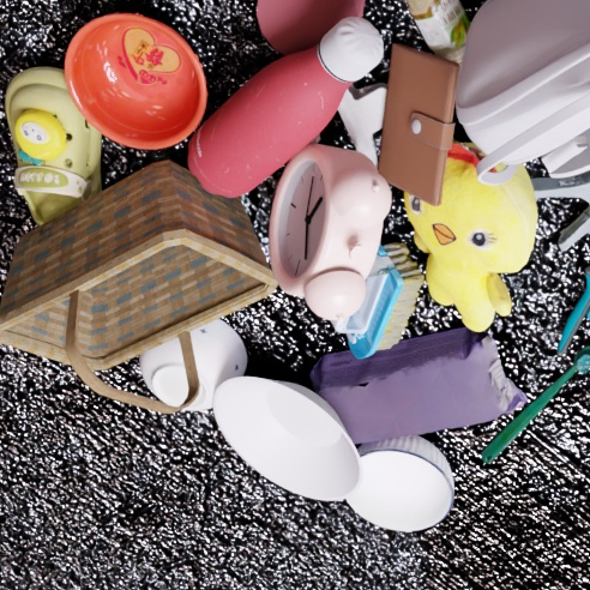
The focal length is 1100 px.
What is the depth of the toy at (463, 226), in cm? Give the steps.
Opposite edges: (470, 144), (471, 330)
Actual size across the view ~ 16.4 cm
Size in pixels = sqrt((471 - 470)**2 + (330 - 144)**2) = 186 px
Depth = focal length * actual size / size in pixels = 1100 * 16.4 / 186 = 97.0 cm
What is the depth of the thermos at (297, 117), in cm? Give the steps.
Opposite edges: (197, 181), (377, 30)
Actual size across the view ~ 19.5 cm
Size in pixels = sqrt((377 - 197)**2 + (181 - 30)**2) = 235 px
Depth = focal length * actual size / size in pixels = 1100 * 19.5 / 235 = 91.3 cm
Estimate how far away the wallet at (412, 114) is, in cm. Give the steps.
Opposite edges: (426, 52), (409, 194)
Actual size across the view ~ 12.0 cm
Size in pixels = sqrt((426 - 409)**2 + (194 - 52)**2) = 143 px
Depth = focal length * actual size / size in pixels = 1100 * 12.0 / 143 = 92.3 cm
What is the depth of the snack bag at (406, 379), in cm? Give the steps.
Opposite edges: (315, 391), (498, 354)
Actual size across the view ~ 18.8 cm
Size in pixels = sqrt((498 - 315)**2 + (391 - 354)**2) = 187 px
Depth = focal length * actual size / size in pixels = 1100 * 18.8 / 187 = 110.6 cm
